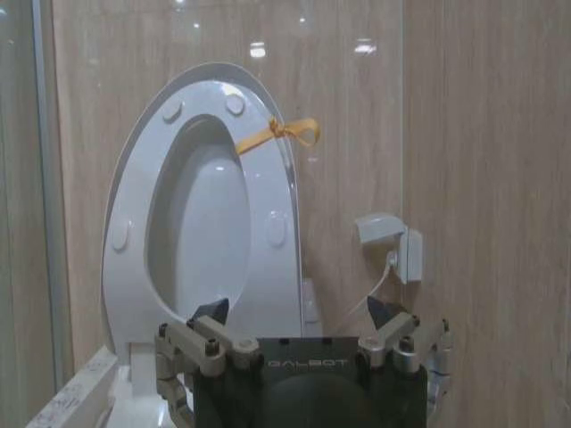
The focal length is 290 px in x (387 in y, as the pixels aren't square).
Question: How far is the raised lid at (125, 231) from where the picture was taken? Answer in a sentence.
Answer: Relative to the camera, the raised lid at (125, 231) sits at a depth of 539 mm.

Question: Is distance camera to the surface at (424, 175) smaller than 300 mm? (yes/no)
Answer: No

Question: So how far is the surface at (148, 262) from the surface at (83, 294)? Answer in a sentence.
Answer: The straight-line distance between the surface at (148, 262) and the surface at (83, 294) is 475 mm.

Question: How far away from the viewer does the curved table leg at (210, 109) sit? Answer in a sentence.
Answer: This photo doesn't show any curved table leg.

